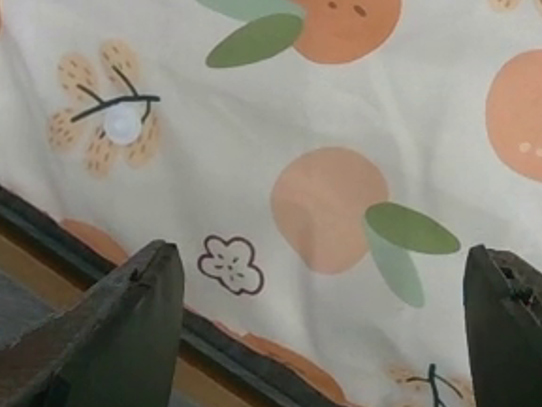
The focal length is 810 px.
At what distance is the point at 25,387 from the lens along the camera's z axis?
8.7 cm

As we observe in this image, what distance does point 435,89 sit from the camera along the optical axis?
0.218 m

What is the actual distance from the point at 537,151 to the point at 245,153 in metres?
0.081

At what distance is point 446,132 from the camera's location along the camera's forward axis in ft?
0.713

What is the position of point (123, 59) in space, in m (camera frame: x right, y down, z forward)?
(-0.042, -0.042, 0.240)

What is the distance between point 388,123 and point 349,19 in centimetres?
3.1

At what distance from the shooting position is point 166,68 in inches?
9.29

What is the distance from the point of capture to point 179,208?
0.795ft

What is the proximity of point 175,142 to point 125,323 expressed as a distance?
0.134m

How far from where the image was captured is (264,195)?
232 mm

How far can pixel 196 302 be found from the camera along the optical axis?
0.253 m

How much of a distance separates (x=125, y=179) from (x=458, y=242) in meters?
0.099

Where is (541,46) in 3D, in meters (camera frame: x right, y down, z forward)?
(0.074, -0.043, 0.216)

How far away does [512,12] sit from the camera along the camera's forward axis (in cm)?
21.8

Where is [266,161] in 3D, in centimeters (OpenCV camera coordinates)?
(-0.1, -1.2, 23.1)

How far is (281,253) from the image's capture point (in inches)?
9.17
